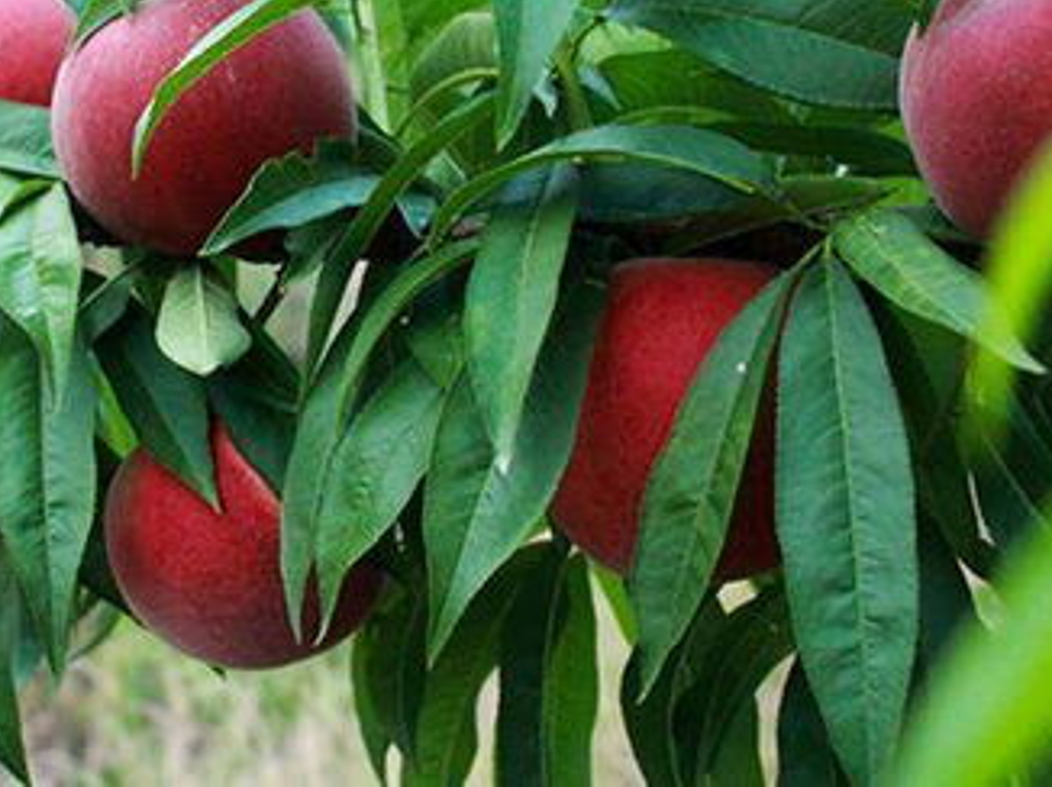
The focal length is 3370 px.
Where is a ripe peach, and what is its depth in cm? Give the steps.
Position in the image: (650, 404)
Edges: (630, 566), (676, 259)
Size in the image = √((676 - 630)² + (566 - 259)²) = 310 px
Real size ≈ 7.4 cm
Depth = focal length · real size / size in the image = 3370 · 7.4 / 310 = 80.4 cm
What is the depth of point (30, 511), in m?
0.831
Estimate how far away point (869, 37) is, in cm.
82.2
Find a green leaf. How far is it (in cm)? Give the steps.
Position in the image: (701, 478)
Edges: (643, 688), (782, 275)
Size in the image = √((782 - 643)² + (688 - 275)²) = 436 px
Real size ≈ 9.8 cm
Depth = focal length · real size / size in the image = 3370 · 9.8 / 436 = 75.7 cm
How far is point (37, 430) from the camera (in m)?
0.842
